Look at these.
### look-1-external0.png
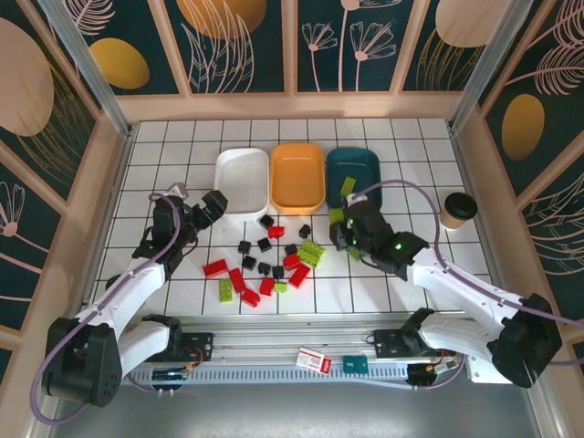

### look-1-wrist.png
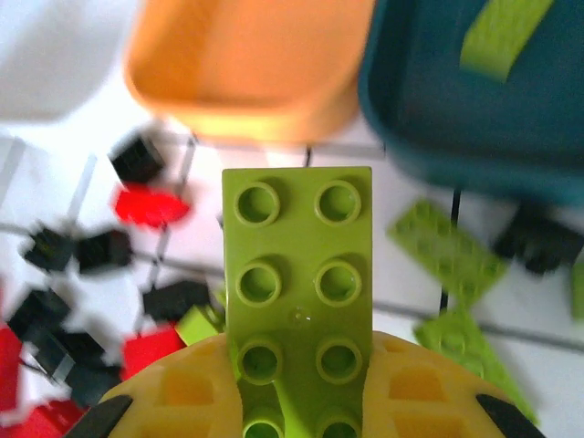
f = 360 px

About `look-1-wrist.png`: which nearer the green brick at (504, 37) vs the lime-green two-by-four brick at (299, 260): the lime-green two-by-four brick
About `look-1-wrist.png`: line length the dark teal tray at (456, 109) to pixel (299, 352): 21.4cm
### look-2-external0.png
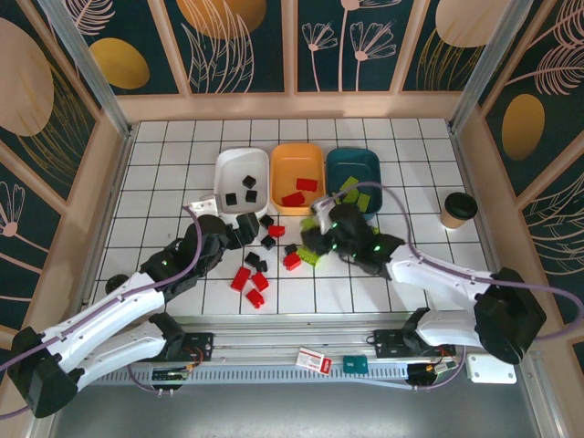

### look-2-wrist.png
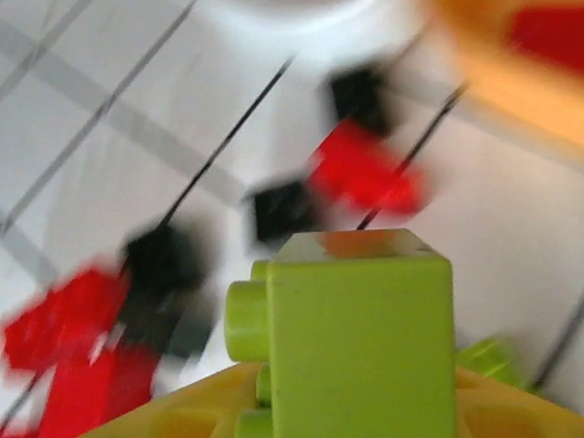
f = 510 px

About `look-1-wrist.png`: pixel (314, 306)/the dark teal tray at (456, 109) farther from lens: the dark teal tray at (456, 109)
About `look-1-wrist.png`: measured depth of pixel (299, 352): 7.4cm
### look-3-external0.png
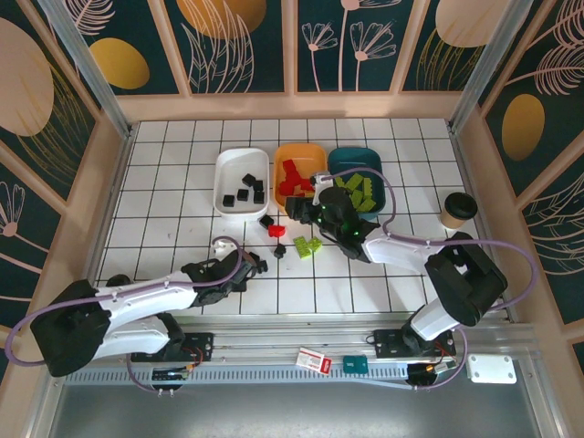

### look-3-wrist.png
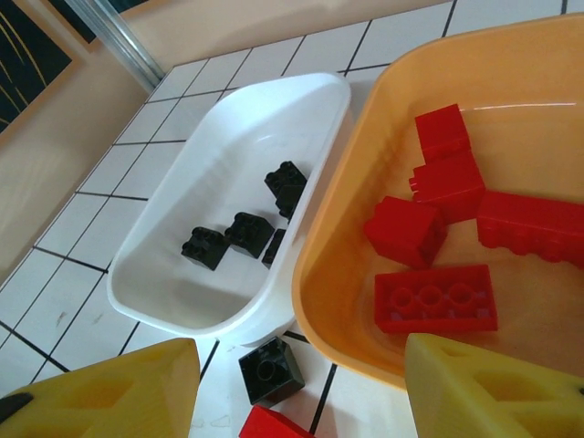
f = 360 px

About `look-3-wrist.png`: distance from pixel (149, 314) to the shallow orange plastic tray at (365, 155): 19.1cm
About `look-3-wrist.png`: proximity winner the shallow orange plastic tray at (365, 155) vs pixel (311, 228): pixel (311, 228)
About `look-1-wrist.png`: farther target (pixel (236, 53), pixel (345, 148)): pixel (236, 53)
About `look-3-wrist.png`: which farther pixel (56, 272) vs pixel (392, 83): pixel (56, 272)
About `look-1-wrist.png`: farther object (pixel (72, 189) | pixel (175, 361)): pixel (72, 189)
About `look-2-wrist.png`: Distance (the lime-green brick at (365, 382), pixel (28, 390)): 27.6cm
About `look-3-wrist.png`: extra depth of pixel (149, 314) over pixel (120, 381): 18.6cm
